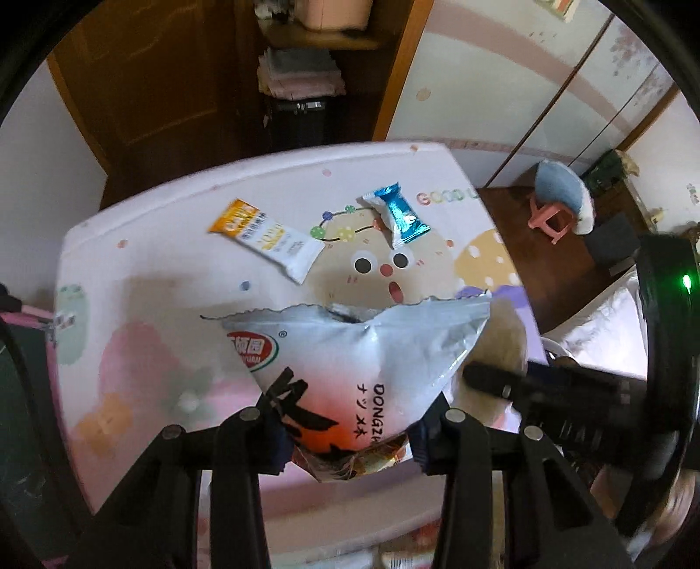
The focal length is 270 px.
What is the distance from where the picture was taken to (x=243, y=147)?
109.4cm

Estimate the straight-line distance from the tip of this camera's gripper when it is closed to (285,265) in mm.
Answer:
154

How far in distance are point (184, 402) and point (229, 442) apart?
20.5 centimetres

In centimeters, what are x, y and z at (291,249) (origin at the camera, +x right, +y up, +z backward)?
(-5.6, 4.7, -25.9)

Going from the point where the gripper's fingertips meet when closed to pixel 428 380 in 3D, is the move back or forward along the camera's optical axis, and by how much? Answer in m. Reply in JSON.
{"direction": "back", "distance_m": 0.054}

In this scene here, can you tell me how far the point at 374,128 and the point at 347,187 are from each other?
533mm

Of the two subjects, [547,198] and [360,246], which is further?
[547,198]

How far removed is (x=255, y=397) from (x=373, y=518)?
0.172 meters

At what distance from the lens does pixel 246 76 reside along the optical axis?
2.665 ft

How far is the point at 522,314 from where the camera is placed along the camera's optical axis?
29.6cm

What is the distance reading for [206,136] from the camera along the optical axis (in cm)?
105.9

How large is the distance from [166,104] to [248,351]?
138.1 centimetres

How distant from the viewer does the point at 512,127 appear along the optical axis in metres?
0.801

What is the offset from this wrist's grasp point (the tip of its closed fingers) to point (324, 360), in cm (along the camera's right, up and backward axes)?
(-0.7, 1.6, 5.3)

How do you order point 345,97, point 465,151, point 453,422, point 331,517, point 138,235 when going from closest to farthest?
point 453,422
point 331,517
point 138,235
point 345,97
point 465,151

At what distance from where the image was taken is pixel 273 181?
0.992ft

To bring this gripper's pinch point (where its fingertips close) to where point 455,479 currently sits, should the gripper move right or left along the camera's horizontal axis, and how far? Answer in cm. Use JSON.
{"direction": "right", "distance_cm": 2.7}

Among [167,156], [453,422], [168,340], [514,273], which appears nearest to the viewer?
[453,422]

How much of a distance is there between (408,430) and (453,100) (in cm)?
93.2

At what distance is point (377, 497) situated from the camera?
0.209 metres

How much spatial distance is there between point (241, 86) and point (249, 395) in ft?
4.206

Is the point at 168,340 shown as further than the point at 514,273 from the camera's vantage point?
No

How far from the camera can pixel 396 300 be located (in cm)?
27.7

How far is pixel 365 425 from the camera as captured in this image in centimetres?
7.7

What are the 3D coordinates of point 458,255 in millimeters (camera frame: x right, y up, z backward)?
(134, 51, -306)

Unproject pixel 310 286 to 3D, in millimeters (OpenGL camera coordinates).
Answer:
(-38, 10, -268)

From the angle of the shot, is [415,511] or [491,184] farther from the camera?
[491,184]
